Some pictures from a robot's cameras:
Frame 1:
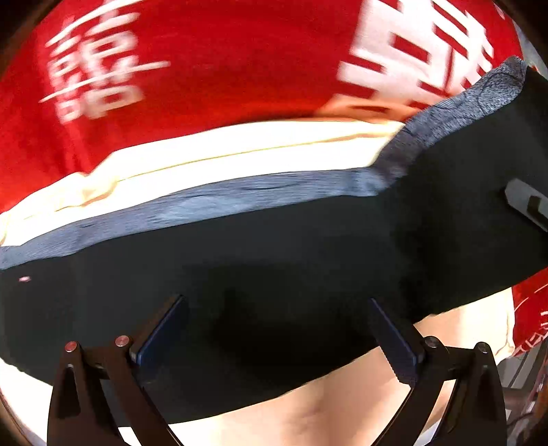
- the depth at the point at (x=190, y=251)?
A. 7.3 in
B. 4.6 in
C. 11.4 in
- A.
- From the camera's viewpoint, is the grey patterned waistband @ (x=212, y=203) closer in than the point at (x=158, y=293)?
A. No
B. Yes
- A.
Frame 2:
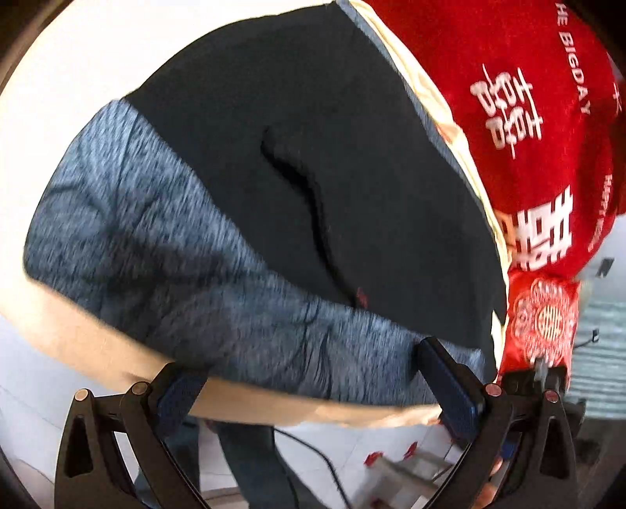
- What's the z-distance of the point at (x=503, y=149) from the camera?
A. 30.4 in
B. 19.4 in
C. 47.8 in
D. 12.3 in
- D.
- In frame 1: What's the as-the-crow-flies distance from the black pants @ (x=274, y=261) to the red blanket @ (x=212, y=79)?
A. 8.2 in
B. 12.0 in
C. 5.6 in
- A.
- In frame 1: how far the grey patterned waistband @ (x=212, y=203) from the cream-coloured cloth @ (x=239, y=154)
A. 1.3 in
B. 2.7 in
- B.
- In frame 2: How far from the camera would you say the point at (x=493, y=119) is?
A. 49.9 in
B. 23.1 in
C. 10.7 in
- C.
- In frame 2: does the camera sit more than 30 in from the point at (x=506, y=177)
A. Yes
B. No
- B.
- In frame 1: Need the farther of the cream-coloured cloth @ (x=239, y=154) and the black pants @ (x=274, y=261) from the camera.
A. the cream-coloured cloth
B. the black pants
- A.
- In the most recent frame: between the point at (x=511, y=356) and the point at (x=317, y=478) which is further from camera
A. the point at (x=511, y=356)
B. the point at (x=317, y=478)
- B.
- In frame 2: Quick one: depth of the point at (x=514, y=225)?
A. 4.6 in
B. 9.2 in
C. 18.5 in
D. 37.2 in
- C.
